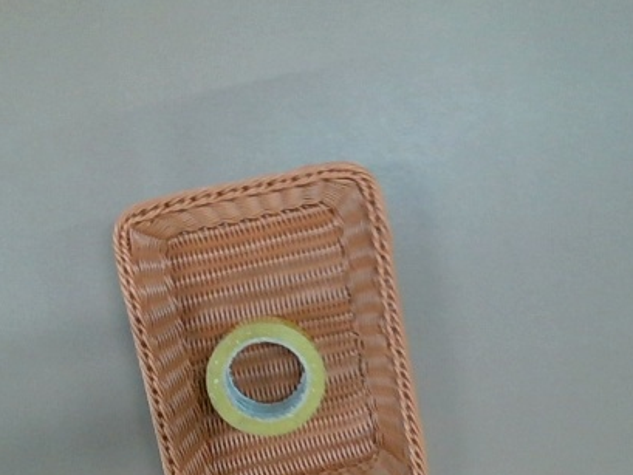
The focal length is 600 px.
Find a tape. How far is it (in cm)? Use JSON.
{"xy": [262, 418], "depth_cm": 58.0}
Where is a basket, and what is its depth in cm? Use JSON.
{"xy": [293, 246], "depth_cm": 58.8}
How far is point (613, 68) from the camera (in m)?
0.564
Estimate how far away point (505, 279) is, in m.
0.596
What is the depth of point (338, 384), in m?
0.614
